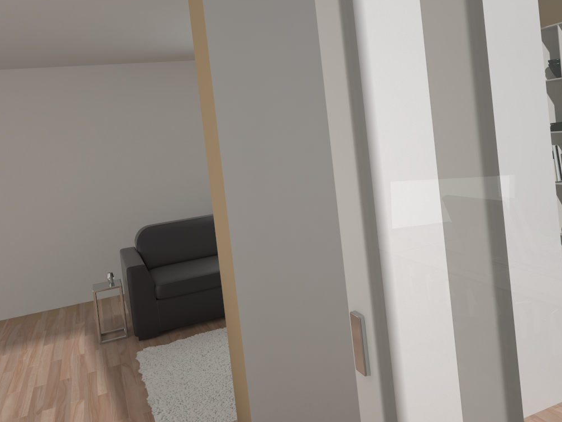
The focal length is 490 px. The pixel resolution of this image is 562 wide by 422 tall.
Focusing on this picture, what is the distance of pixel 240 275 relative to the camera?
2053 mm

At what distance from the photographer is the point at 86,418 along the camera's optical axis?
323 cm

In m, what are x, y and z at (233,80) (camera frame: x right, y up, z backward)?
(-0.19, 0.53, -1.95)

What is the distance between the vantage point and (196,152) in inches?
233

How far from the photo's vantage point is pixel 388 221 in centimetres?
115

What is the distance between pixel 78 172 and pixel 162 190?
949mm

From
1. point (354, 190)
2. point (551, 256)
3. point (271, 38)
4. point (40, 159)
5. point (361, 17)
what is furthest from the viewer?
point (40, 159)

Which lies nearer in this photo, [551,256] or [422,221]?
[551,256]

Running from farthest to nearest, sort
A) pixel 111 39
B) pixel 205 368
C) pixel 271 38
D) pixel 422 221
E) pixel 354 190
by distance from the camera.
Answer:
1. pixel 111 39
2. pixel 205 368
3. pixel 271 38
4. pixel 354 190
5. pixel 422 221

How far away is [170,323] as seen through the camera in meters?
4.39

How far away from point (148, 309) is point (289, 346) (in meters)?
2.44

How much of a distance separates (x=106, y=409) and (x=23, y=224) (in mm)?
2837

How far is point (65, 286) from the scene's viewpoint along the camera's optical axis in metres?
5.56

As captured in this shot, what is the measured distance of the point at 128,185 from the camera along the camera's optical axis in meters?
5.68

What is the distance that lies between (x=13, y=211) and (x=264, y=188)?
4262mm

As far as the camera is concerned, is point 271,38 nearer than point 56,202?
Yes

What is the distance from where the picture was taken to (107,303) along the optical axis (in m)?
5.51

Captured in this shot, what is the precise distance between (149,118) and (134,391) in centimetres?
321

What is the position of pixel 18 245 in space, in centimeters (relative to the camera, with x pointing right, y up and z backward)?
(-280, -36, -534)

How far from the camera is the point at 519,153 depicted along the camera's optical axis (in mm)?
763

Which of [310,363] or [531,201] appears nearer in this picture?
[531,201]

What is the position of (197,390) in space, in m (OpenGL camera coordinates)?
(-0.54, -1.14, -3.33)

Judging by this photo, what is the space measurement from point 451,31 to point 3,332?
5.32 meters
